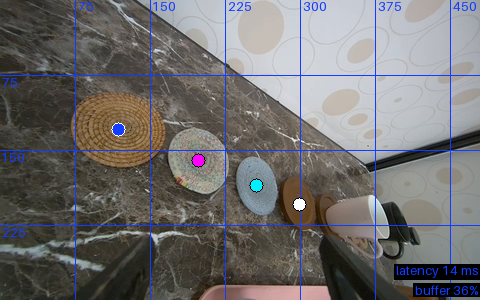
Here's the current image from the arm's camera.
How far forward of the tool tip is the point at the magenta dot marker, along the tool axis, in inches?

7.1 in.

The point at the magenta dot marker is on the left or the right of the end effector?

Left.

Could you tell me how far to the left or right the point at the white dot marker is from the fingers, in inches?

5.6 in to the right.

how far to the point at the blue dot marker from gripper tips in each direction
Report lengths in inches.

6.3 in to the left, 0.4 in up, 6.2 in forward.

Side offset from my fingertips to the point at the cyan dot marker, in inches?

1.6 in to the right.

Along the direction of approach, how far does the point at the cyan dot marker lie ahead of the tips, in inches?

8.1 in.

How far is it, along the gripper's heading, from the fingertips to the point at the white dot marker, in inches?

8.9 in.

